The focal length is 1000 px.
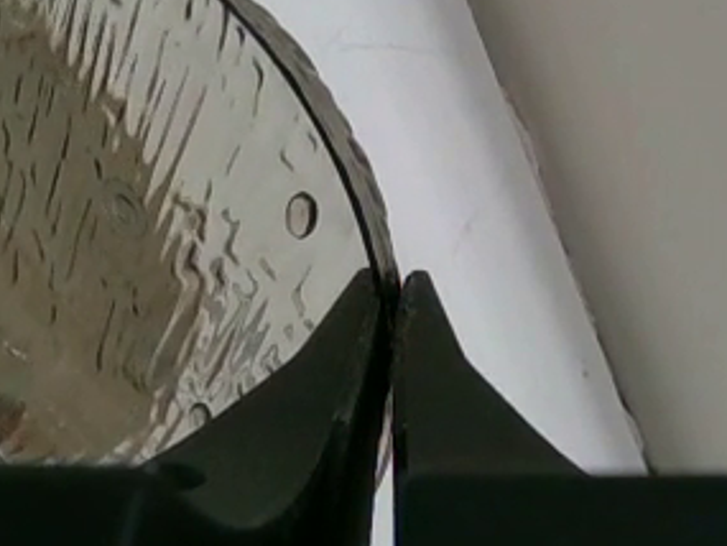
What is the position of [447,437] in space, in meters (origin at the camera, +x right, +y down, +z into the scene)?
(0.007, 0.014, 0.086)

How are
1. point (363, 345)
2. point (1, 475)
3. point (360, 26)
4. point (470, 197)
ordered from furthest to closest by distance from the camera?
point (470, 197), point (360, 26), point (363, 345), point (1, 475)

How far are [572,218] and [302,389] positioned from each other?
1.648ft

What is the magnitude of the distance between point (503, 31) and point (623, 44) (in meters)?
0.072

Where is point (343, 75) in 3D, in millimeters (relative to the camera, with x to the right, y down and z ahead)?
(-9, -93, 467)

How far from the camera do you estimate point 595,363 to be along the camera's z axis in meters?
0.606

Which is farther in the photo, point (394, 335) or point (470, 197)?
point (470, 197)

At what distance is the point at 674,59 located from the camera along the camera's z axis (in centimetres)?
48.3

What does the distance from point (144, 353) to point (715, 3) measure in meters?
0.366

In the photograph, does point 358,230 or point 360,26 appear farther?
point 360,26

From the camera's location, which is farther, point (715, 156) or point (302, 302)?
point (715, 156)

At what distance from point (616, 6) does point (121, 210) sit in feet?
1.226

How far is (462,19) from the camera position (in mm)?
528

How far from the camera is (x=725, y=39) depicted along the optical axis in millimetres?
459

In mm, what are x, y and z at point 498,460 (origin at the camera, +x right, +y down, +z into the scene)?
(11, 15, 81)

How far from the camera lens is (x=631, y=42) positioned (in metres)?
0.493

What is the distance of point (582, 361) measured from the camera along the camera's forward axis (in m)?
0.596

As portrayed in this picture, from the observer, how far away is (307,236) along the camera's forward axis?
156 millimetres

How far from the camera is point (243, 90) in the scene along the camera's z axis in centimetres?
15.4

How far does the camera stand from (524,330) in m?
0.557

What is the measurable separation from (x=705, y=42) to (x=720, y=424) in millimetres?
250

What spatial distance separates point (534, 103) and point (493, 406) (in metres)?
0.480

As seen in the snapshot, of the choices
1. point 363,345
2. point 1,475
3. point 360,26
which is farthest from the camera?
point 360,26
